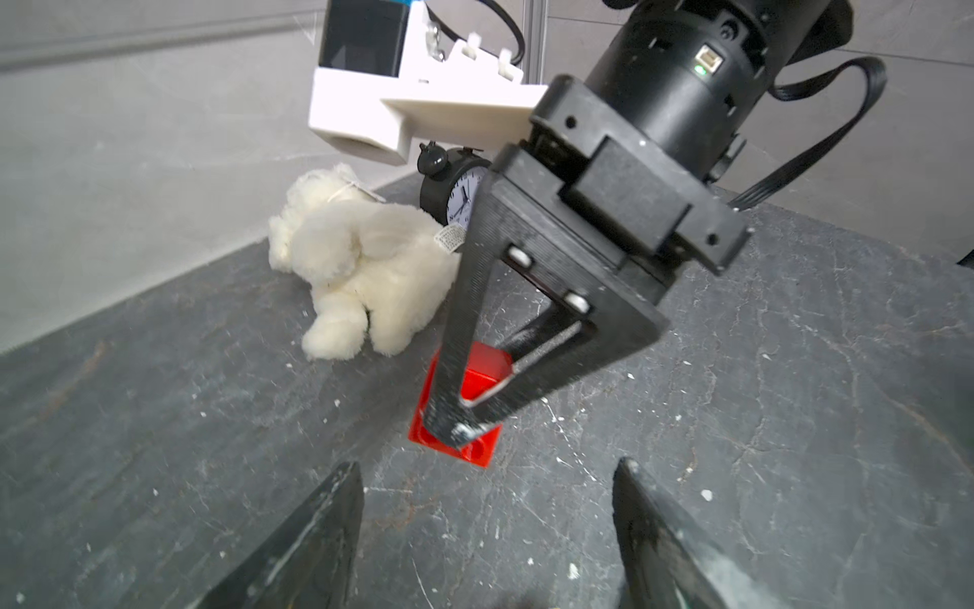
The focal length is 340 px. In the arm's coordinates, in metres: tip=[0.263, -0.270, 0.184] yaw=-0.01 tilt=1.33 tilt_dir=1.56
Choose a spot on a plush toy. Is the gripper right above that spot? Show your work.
Plush toy: at (364, 254)
Spot straight below the gripper: (496, 607)
Gap right in the picture ~ -0.103 m
Gap up in the picture ~ 0.197 m
Picture right, in the arm's axes = (cos(yaw), sin(yaw)) = (cos(-0.01), sin(-0.01)) = (1.000, -0.010)
Picture up, in the arm's axes = (-sin(yaw), cos(yaw)) = (0.010, 1.000)
Move = gap right * picture right + gap up * picture up = -0.103 * (1.000, -0.010) + 0.197 * (0.010, 1.000) = (-0.101, 0.198) m
New position = tip + move = (0.263, -0.270) + (-0.101, 0.198) = (0.162, -0.072) m
Length of the move = sqrt((-0.101)**2 + 0.198**2) = 0.222 m
Lined up (within 0.02 m)? 0.222 >= 0.02, so no
